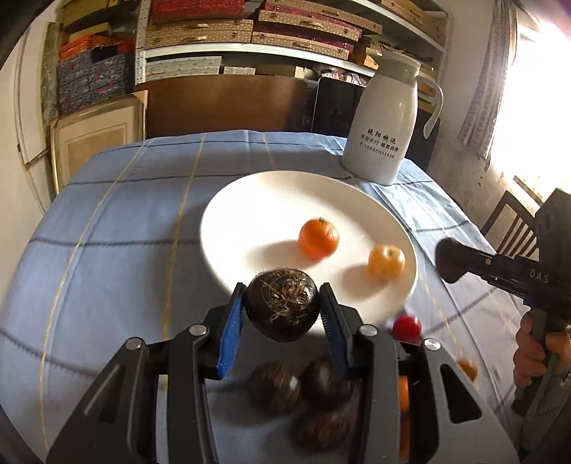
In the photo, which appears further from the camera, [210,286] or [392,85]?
[392,85]

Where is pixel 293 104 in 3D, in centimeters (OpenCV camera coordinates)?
(6.1, -69.4, 101.4)

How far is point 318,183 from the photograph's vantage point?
338 mm

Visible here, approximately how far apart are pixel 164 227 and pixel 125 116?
95.9 centimetres

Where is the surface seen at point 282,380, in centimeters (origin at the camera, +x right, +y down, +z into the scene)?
(0.0, 10.1, 12.9)

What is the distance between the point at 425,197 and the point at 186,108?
1072 mm

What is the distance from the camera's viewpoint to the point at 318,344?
0.180 meters

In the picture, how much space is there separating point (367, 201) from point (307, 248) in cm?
15.0

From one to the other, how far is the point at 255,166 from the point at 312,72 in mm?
1003

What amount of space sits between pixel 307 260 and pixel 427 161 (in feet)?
4.972

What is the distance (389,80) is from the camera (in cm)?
31.7

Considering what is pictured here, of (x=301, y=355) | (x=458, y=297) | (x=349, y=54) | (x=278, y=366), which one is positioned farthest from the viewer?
(x=349, y=54)

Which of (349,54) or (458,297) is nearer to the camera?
(458,297)

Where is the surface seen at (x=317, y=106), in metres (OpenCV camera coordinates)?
(0.180, -0.661, 0.978)

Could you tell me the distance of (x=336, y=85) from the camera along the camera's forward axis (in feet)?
2.975

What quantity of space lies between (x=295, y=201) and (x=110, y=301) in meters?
0.277

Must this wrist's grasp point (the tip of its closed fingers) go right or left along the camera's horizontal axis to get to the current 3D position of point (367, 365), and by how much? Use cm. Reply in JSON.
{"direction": "right", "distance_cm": 2.9}

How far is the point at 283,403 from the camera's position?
0.121 meters

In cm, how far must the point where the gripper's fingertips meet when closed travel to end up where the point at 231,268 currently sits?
9.2

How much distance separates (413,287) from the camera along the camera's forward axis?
0.633 feet

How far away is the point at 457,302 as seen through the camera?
0.228 m

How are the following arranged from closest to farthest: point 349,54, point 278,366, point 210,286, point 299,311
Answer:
point 299,311
point 278,366
point 210,286
point 349,54

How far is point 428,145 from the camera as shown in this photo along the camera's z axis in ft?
3.937

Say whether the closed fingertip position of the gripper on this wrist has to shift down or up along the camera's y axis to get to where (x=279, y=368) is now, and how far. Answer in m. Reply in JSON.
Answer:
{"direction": "down", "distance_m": 0.064}

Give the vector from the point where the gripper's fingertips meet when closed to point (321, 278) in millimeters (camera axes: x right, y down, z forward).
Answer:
(41, 11, 95)

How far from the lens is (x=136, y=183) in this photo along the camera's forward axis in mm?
320

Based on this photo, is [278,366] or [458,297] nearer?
[278,366]
